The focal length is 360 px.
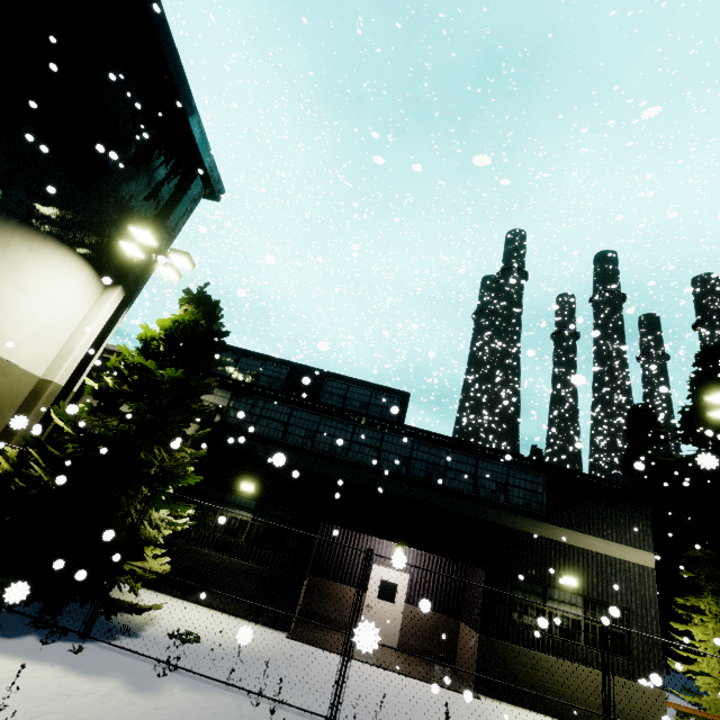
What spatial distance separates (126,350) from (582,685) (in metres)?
17.5

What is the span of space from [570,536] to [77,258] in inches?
766

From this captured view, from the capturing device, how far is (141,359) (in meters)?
10.0

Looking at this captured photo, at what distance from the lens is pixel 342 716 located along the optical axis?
746cm

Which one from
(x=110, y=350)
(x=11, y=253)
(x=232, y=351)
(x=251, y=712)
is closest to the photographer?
(x=251, y=712)

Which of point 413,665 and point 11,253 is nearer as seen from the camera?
point 11,253

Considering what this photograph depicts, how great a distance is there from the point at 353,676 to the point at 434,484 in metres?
6.36

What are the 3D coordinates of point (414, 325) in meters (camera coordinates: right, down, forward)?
(1.53, -0.96, 10.06)

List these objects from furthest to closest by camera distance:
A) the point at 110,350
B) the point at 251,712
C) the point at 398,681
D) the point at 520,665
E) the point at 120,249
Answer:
the point at 110,350 → the point at 120,249 → the point at 520,665 → the point at 398,681 → the point at 251,712

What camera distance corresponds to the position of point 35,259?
10.2 m

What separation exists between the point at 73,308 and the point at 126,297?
6.87 ft

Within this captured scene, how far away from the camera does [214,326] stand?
1264 centimetres

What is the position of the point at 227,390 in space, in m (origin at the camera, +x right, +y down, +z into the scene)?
(-5.58, 1.31, 15.19)

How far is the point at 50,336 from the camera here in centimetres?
1122

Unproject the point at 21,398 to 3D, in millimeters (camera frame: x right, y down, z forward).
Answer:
(-10176, 1168, 10836)

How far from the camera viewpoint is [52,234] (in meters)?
10.5

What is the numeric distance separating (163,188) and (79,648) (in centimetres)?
1466

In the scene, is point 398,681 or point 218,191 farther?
point 218,191

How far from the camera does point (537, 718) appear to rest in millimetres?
10656

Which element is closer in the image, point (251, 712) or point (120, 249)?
point (251, 712)

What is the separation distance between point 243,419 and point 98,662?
8.57 meters

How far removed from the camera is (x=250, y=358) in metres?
19.1

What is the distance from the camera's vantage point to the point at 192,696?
6551 mm
